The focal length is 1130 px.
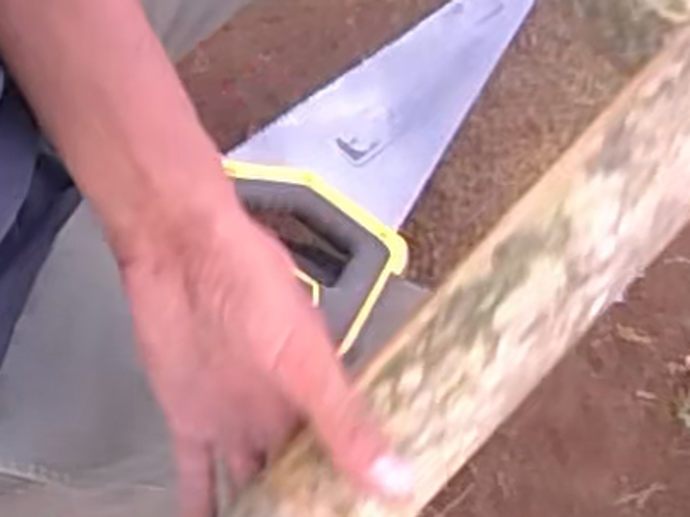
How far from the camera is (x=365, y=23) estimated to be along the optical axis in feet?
3.25

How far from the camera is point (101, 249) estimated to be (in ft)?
1.80

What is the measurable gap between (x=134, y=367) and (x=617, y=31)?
32.5 cm

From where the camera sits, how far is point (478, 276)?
0.49m

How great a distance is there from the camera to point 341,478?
45.3 cm

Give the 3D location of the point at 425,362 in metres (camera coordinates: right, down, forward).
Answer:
(0.030, 0.041, 0.473)

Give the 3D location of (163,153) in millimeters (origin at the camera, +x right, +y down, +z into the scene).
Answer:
(-74, -43, 459)

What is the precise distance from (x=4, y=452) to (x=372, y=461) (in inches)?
6.49

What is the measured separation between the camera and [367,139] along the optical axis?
2.545 feet

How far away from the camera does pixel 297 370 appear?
1.477ft

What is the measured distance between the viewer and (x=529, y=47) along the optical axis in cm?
101.0

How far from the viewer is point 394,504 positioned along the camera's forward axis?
1.480 ft

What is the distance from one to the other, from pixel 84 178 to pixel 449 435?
0.18 metres

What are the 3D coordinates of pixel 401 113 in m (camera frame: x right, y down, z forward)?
(0.035, -0.101, 0.819)

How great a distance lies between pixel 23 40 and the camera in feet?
1.48

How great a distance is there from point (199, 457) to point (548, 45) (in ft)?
2.02

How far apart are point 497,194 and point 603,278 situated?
0.44 m

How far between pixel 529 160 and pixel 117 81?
0.55 meters
